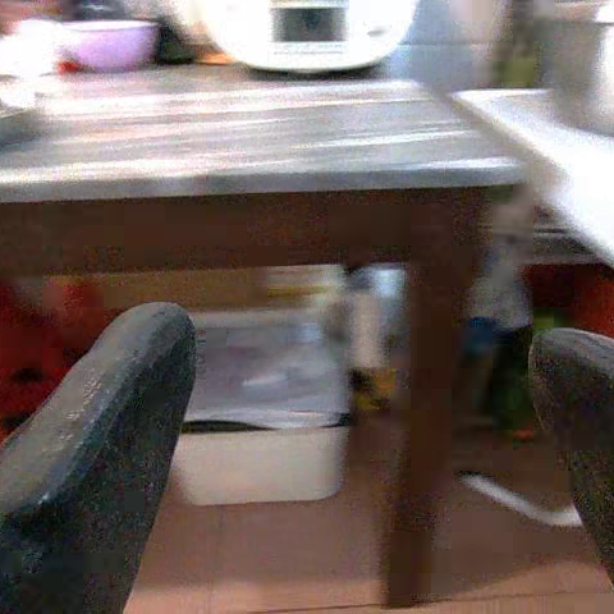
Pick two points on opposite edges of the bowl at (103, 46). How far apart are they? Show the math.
Actual size ≈ 13.8 cm
Edges: (62, 46), (155, 46)
Apparent size = 155 - 62 = 93 px
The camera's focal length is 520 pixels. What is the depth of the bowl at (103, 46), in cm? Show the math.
Distance from the camera = focal length · actual size / apparent size = 520 · 13.8 / 93 = 77.2 cm
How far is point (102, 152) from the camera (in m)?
0.410
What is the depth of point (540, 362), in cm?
9.8
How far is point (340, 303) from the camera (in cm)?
98.7
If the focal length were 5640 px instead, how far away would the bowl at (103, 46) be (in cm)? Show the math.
Distance from the camera = focal length · actual size / apparent size = 5640 · 13.8 / 93 = 836.9 cm
